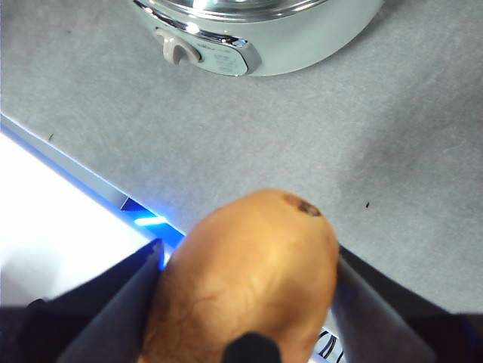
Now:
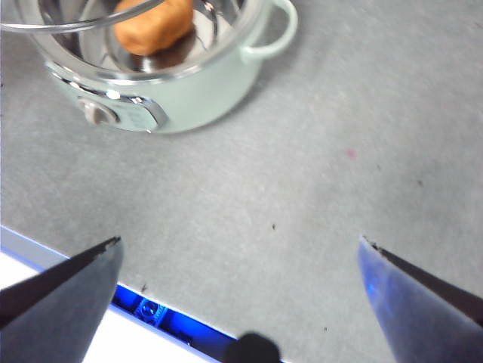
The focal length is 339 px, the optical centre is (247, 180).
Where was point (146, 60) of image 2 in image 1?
out of view
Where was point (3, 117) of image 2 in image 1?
[71, 34]
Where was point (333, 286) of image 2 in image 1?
[428, 283]
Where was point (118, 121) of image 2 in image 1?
[201, 61]
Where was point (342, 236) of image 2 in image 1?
[452, 228]
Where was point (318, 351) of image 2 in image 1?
on the gripper
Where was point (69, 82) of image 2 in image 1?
[143, 7]
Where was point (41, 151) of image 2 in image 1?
[112, 80]
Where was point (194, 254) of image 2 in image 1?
hidden
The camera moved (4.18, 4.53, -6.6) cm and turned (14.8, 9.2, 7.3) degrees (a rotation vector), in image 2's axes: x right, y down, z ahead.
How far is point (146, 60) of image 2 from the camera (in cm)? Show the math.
Same point in image 1: out of view, so can't triangulate
Depth: about 39.1 cm
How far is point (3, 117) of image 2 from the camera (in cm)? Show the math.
Same point in image 1: (71, 34)
Lens distortion: small
Corrected for the turn = (71, 34) rotated by (-14.8, -9.2, -7.3) degrees = (-2, 147)
Parallax in y = 147 - 117 = 30 px
Pixels from centre = 147 - 180 = -33 px
Depth = (focal length * move down - pixels from centre * move ahead) / parallax = (339 * 4.53 - (-33) * (-6.6)) / 30 = (1535.67 - 217.8) / 30 = 1317.87 / 30 = 43.9 cm
